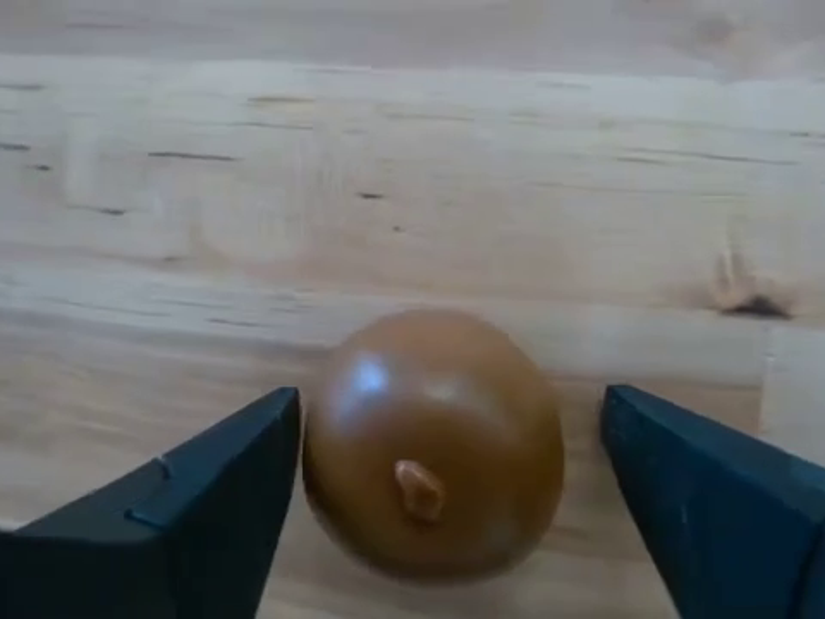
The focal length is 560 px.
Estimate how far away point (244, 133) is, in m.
0.115
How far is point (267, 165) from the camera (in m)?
0.114
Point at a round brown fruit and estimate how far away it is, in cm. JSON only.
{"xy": [432, 451], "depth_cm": 8.5}
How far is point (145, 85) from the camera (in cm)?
11.7
